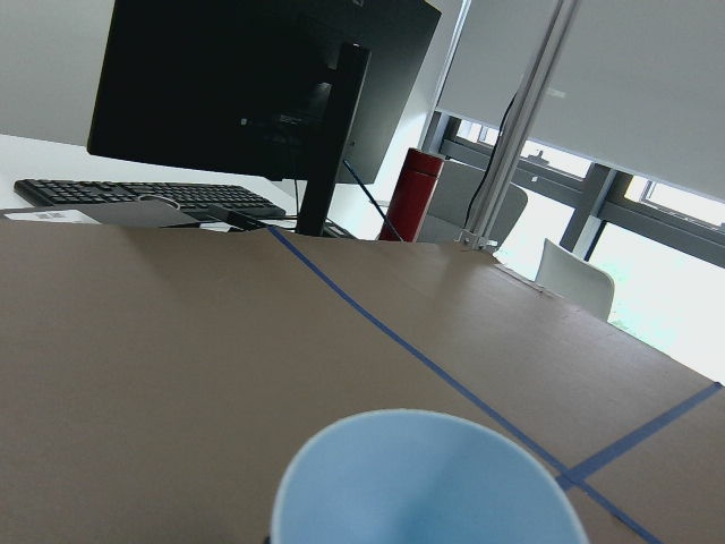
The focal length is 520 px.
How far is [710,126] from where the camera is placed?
1.699 m

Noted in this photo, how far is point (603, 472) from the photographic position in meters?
0.364

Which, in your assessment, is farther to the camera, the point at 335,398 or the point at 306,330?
the point at 306,330

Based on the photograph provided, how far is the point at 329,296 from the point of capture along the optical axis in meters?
0.496

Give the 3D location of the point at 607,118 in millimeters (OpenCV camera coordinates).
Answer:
(894, -553, 1904)

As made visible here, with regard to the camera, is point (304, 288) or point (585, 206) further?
point (585, 206)

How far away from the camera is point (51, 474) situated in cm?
22.2

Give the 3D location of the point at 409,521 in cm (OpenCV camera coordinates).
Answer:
(1.7, 9.3, 19.4)

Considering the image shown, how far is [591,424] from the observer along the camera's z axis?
424 mm

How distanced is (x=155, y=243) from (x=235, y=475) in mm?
289

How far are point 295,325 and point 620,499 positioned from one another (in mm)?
258

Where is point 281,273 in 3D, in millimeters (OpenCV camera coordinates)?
(-79, 4, 510)

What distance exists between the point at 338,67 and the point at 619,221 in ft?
5.902

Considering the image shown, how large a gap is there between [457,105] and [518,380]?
83.23 inches

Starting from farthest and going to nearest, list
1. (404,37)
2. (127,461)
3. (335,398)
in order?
(404,37) > (335,398) > (127,461)

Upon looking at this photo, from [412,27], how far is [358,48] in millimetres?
229

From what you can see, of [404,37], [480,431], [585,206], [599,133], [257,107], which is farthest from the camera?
[585,206]

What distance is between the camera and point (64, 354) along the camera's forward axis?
0.976 feet

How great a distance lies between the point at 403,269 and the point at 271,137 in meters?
0.264

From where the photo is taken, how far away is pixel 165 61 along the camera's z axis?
56.6 cm

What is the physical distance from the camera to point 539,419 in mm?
404

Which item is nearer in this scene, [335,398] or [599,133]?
[335,398]

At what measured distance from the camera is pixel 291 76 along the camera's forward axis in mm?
693
